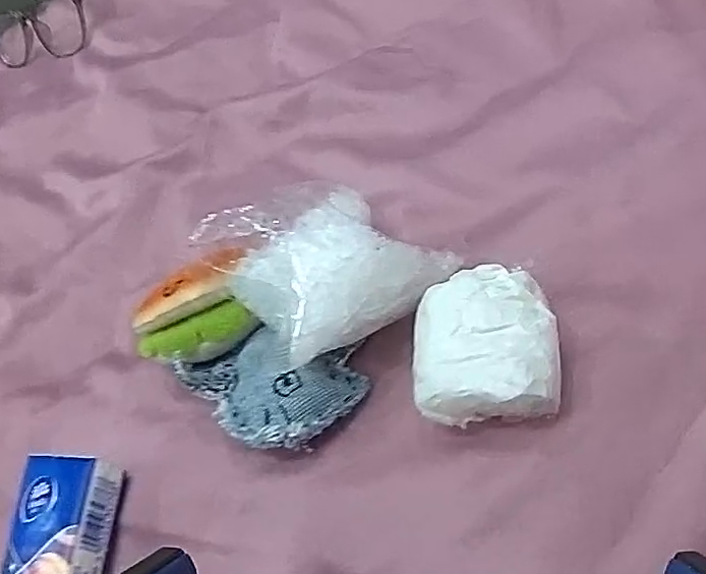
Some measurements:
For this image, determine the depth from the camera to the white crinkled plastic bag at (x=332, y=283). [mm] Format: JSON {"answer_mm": 234}
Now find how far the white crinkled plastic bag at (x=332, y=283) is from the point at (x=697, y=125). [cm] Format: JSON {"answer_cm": 15.1}
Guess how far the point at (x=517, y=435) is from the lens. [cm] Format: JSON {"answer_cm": 22.1}
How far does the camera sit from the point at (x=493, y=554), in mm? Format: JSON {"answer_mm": 202}
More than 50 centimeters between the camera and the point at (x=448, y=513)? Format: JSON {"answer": false}
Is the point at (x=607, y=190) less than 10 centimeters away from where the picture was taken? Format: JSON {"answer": false}
